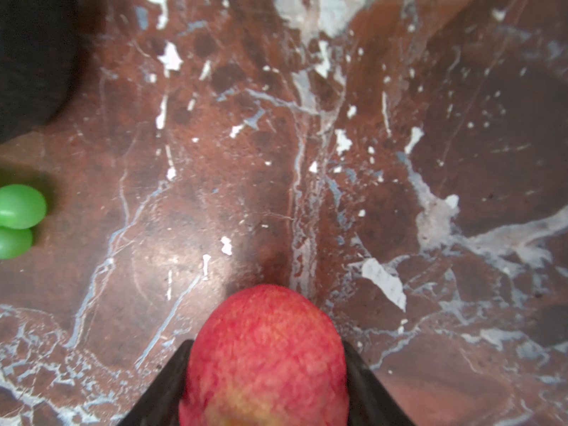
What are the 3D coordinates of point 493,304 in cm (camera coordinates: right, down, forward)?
(9.0, 3.7, 11.3)

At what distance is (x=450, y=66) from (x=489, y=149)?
0.035 metres

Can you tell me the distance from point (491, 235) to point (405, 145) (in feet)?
0.166

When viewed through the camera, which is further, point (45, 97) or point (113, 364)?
point (113, 364)

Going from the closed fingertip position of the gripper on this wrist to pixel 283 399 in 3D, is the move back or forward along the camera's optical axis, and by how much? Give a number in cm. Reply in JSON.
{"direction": "back", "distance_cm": 2.9}

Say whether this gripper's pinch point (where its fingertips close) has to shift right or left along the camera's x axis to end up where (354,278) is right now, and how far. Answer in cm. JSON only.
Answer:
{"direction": "right", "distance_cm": 4.1}

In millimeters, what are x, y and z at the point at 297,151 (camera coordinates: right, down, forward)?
(5, -25, 106)

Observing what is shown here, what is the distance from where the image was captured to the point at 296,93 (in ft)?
0.337

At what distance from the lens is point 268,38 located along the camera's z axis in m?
0.100

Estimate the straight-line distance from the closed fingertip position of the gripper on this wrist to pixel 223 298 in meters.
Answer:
0.032

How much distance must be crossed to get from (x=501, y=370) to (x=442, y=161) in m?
0.092

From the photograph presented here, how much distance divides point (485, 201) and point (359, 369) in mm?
83

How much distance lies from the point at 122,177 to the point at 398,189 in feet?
0.414

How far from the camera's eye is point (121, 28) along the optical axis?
100 mm

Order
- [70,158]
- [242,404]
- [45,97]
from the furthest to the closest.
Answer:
[70,158], [45,97], [242,404]

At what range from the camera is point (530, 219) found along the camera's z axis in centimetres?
10.8

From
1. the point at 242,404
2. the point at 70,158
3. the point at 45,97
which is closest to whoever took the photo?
the point at 242,404

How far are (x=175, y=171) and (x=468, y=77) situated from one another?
126 millimetres

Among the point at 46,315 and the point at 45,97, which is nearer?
the point at 45,97

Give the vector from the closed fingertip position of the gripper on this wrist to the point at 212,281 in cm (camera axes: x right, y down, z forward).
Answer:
(-2.5, -2.0, 2.1)

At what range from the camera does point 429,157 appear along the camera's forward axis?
0.105 m

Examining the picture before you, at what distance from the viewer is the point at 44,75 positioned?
0.273 ft

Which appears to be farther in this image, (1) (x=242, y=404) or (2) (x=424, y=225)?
(2) (x=424, y=225)

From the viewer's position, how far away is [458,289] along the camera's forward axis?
0.368 ft

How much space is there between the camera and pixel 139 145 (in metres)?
0.107

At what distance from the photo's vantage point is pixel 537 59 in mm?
100

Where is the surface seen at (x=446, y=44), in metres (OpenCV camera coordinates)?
(0.062, -0.061, 0.099)
